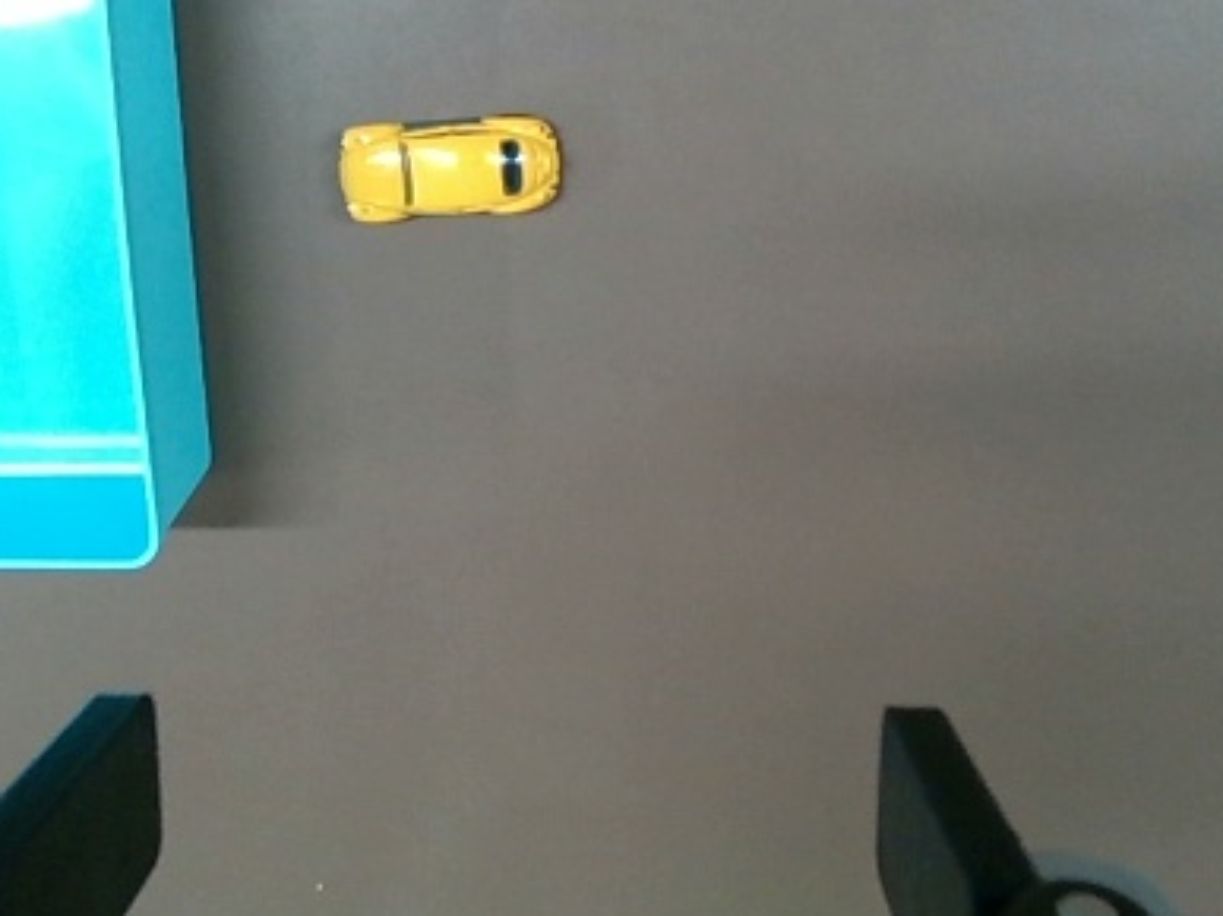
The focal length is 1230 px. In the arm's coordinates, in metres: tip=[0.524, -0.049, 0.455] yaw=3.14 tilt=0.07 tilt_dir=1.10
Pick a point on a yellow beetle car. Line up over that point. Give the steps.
Yellow beetle car: pixel (494, 165)
Going straight down, the gripper lands at: (607, 297)
Offset right in the picture ≈ -0.051 m
Offset up in the picture ≈ 0.069 m
Picture right, in the arm's axes = (cos(yaw), sin(yaw)) = (cos(3.14), sin(3.14)) = (-1.000, 0.002)
Picture up, in the arm's axes = (-sin(yaw), cos(yaw)) = (-0.002, -1.000)
Move = offset right × picture right + offset up × picture up = -0.051 × (-1.000, 0.002) + 0.069 × (-0.002, -1.000) = (0.051, -0.069) m
Target = tip + move = (0.524, -0.049) + (0.051, -0.069) = (0.575, -0.118) m
Distance to move = √(0.051² + (-0.069)²) = 0.086 m
Lined up already (within 0.02 m)? 0.086 ≥ 0.02, so no
